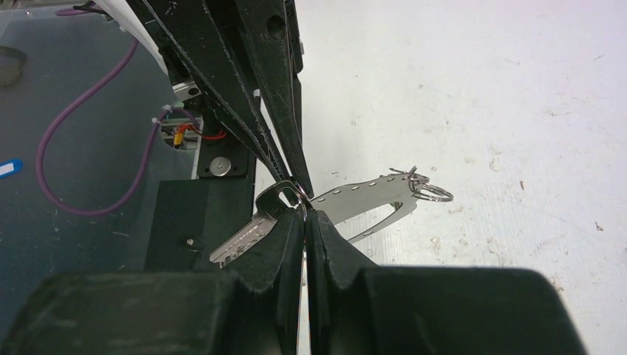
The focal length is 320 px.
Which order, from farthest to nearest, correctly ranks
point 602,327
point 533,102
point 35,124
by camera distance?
point 35,124 > point 533,102 > point 602,327

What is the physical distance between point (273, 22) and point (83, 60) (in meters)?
0.597

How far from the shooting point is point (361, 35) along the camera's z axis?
535mm

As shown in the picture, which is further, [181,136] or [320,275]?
[181,136]

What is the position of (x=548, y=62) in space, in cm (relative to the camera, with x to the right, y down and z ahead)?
(36.1, -17.4, 48.2)

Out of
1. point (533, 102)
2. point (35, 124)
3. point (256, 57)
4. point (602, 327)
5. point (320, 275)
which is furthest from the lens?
point (35, 124)

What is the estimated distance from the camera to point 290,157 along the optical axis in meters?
0.151

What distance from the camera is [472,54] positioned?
50.0 cm

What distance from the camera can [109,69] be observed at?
549 millimetres

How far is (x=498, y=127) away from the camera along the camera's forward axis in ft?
1.453

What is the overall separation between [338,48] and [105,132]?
1.287 ft

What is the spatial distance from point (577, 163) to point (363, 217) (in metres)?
0.290

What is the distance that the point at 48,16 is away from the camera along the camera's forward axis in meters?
0.620

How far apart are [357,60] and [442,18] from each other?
0.554 ft

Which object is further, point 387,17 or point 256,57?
point 387,17

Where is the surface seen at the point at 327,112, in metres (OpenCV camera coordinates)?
(0.024, -0.096, 0.476)

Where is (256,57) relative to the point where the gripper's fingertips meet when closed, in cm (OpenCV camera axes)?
(-2.0, -6.8, -1.6)

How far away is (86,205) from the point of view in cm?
44.4

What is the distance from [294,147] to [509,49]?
50.8 centimetres

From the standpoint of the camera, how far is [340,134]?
458mm

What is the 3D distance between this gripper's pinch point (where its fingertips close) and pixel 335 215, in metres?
0.034

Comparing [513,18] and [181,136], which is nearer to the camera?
[181,136]

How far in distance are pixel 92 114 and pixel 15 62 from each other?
0.715ft

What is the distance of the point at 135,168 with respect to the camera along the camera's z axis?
462 mm

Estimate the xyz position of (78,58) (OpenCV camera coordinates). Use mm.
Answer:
(-414, -211, 565)

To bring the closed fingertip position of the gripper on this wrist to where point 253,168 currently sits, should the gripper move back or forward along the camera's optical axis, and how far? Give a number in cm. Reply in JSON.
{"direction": "forward", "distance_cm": 29.6}

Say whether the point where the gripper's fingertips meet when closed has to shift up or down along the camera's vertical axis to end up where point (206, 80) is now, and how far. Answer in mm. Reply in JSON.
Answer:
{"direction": "up", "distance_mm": 59}
